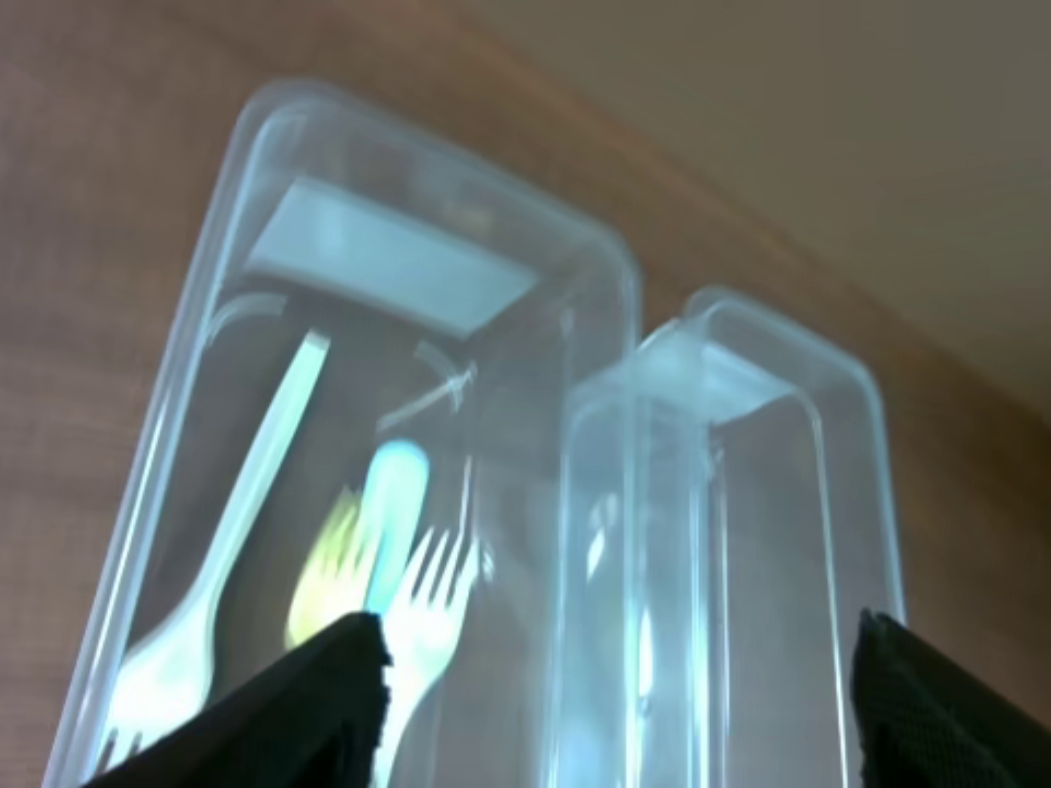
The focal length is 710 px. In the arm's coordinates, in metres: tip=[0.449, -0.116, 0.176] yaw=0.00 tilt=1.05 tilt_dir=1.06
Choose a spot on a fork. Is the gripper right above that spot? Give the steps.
Fork: pixel (425, 616)
Spot straight below the gripper: (243, 671)
Error right in the picture ≈ 0.061 m
Error up in the picture ≈ 0.022 m
Picture right, in the arm's axes = (cos(yaw), sin(yaw)) = (cos(0.00), sin(0.00)) = (1.000, 0.000)
Picture up, in the arm's axes = (-sin(yaw), cos(yaw)) = (0.000, 1.000)
Move = error right · picture right + error up · picture up = 0.061 · (1.000, 0.000) + 0.022 · (0.000, 1.000) = (0.061, 0.022) m
Goal = tip + move = (0.449, -0.116) + (0.061, 0.022) = (0.510, -0.094) m
Distance to move = √(0.061² + 0.022²) = 0.065 m
Lined up (within 0.02 m)? 0.065 ≥ 0.02, so no
